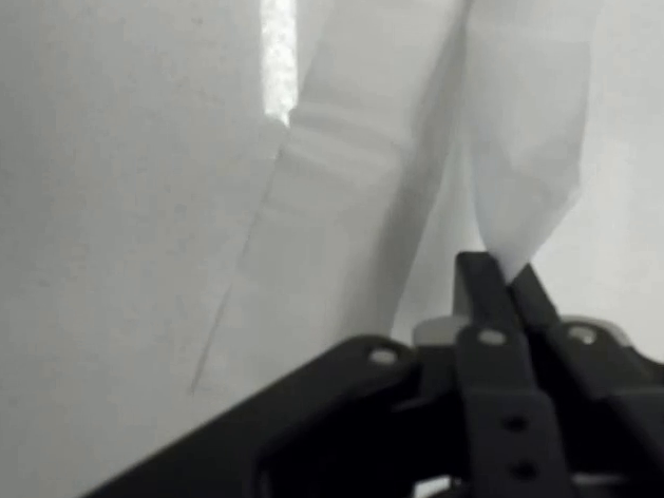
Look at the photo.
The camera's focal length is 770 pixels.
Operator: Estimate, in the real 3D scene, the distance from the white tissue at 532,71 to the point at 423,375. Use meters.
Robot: 0.071
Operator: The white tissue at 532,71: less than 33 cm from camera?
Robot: yes
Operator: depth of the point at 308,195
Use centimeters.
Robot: 17.2
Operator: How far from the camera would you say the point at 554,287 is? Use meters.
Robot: 0.210
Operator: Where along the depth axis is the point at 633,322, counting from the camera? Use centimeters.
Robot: 22.6
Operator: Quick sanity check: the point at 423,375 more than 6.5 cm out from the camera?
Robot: yes
